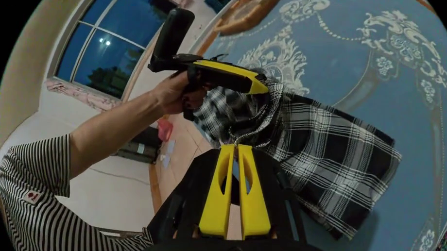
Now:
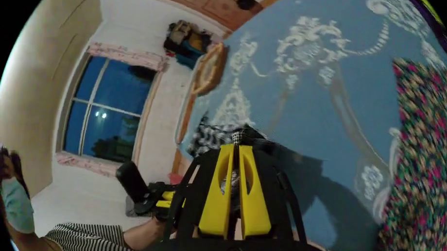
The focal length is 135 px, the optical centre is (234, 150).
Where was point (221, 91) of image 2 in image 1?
[258, 35]
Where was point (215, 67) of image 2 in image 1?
[258, 6]
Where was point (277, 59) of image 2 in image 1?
[362, 29]
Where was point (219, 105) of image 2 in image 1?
[250, 50]
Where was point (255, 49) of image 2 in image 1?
[326, 6]
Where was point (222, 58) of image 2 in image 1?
[272, 1]
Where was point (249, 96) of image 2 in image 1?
[307, 52]
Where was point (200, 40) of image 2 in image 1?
out of view
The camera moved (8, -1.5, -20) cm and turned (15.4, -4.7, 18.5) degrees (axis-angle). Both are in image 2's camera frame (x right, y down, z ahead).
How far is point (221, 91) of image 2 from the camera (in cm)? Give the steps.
Same point in image 1: (258, 35)
Lens distortion: too large to triangulate
Depth by eye ≈ 75.1 cm
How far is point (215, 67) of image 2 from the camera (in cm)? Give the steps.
Same point in image 1: (258, 6)
Lens distortion: too large to triangulate
Depth by eye ≈ 78.2 cm
